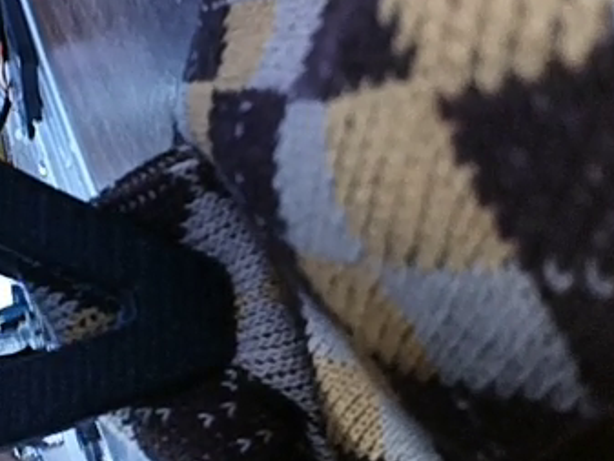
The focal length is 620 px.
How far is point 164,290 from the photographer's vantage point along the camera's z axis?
0.09m

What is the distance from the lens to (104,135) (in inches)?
7.47

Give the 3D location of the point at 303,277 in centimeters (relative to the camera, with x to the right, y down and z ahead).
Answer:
(0.0, 0.6, 7.3)

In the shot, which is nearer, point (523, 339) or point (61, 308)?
point (523, 339)

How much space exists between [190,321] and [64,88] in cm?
18.9

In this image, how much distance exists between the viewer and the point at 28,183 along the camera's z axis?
3.14 inches

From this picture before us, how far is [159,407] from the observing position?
0.272 feet

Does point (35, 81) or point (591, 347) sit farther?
point (35, 81)

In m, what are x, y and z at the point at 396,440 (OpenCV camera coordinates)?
(0.011, 0.025, 0.069)

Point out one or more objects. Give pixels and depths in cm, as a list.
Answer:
- socks [489,73]: 4.4 cm

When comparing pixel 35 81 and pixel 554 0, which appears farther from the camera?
pixel 35 81

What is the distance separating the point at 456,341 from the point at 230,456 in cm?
3.6

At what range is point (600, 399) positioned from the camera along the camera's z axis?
4.6 cm

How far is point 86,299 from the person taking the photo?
0.279ft

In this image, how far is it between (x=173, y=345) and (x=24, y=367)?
2.1 cm

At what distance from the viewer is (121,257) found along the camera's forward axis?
0.275 feet

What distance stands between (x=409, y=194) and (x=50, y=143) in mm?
305

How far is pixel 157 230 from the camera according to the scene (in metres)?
0.09
